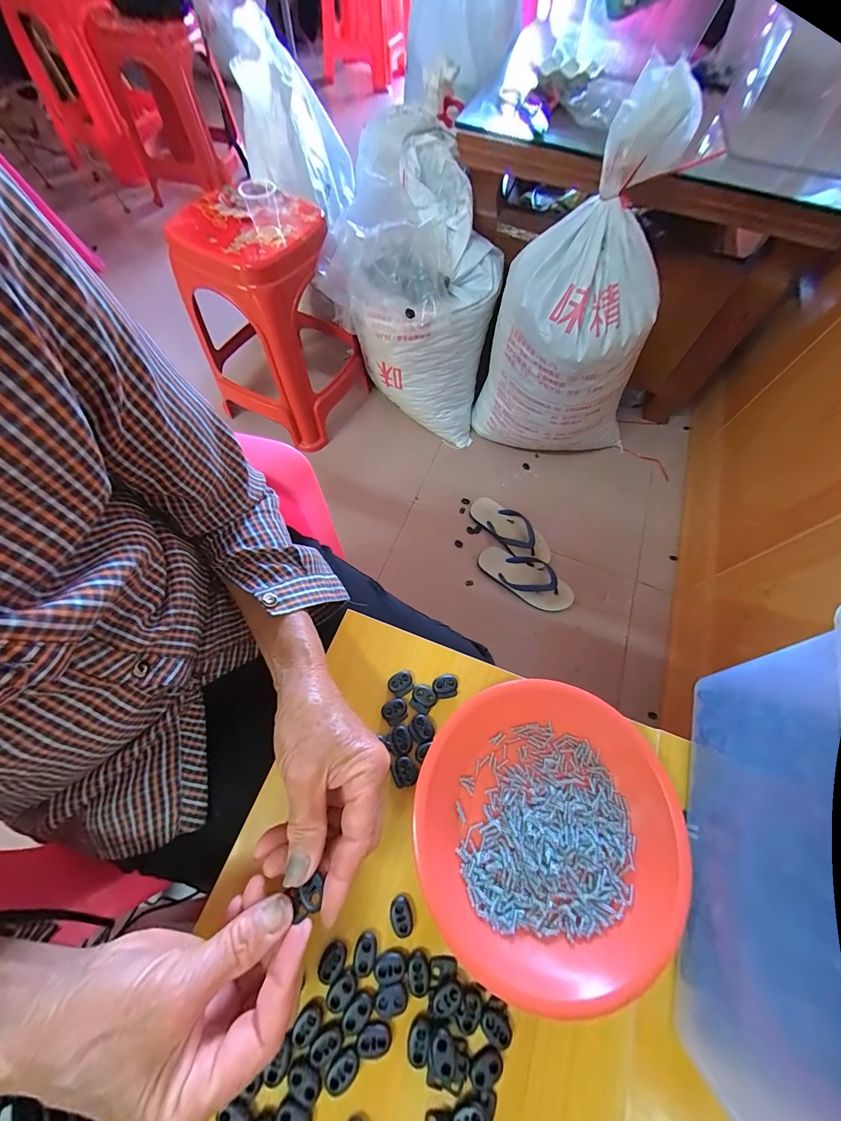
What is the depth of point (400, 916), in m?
0.260
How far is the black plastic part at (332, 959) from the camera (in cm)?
24.9
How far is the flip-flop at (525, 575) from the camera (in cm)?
89.6
